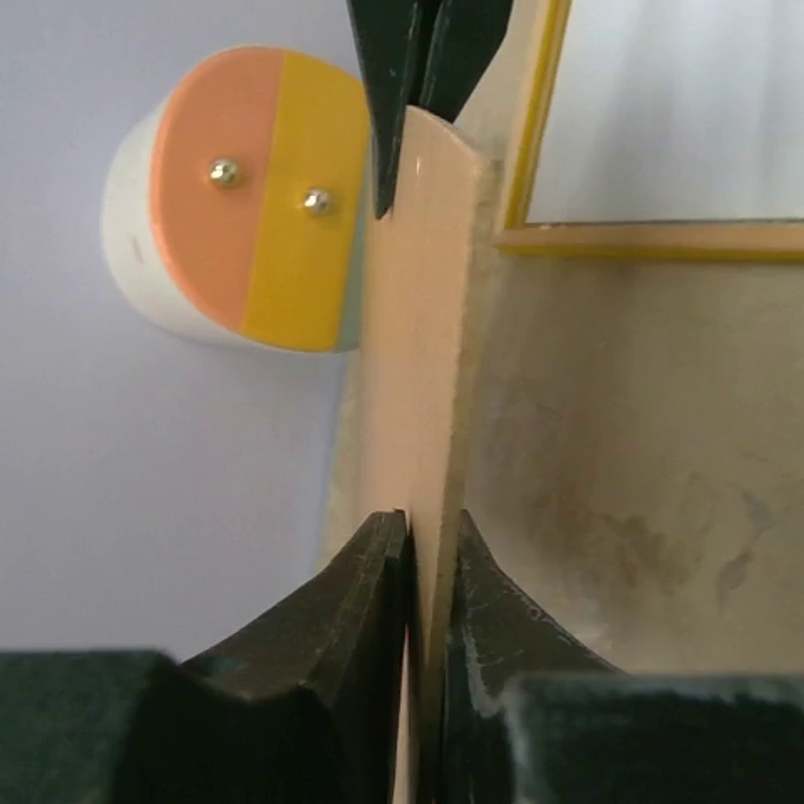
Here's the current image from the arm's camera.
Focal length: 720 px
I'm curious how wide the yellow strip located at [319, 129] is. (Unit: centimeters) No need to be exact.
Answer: 7
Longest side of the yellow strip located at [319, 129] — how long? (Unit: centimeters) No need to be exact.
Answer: 22
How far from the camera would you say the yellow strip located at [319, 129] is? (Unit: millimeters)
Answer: 560
